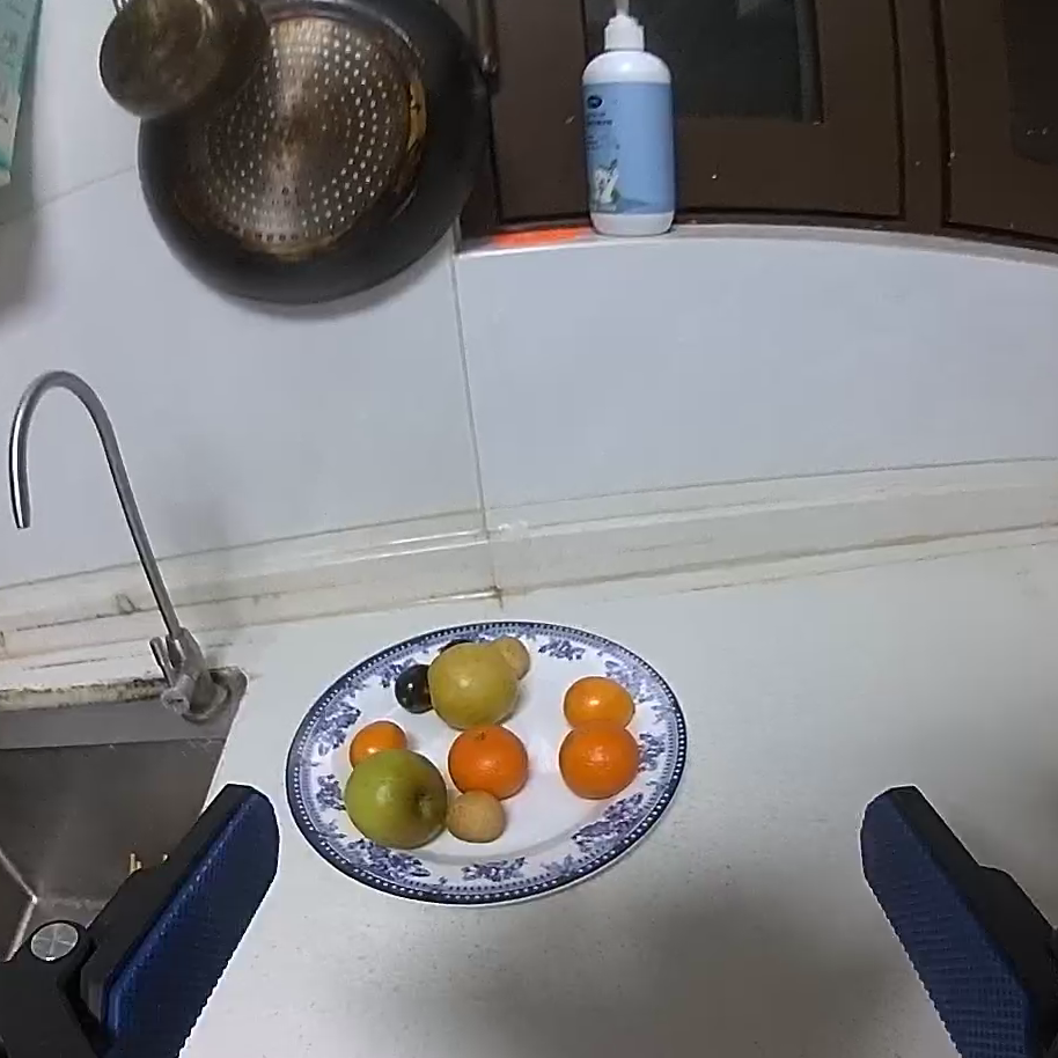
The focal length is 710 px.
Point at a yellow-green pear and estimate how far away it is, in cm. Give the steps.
Location: (474, 687)
Edge pixels: (430, 693), (516, 674)
Size in pixels = sqrt((516 - 430)**2 + (693 - 674)**2) = 88 px
Physical size ~ 4.8 cm
Distance = focal length * physical size / size in pixels = 710 * 4.8 / 88 = 38.7 cm
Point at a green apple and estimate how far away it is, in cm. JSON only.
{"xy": [397, 798], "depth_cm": 30.8}
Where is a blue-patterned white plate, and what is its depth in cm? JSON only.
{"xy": [646, 790], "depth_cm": 33.9}
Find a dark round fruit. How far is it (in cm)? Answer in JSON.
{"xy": [413, 690], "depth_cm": 40.4}
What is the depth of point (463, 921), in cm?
29.0
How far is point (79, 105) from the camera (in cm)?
31.1
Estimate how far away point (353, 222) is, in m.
0.362
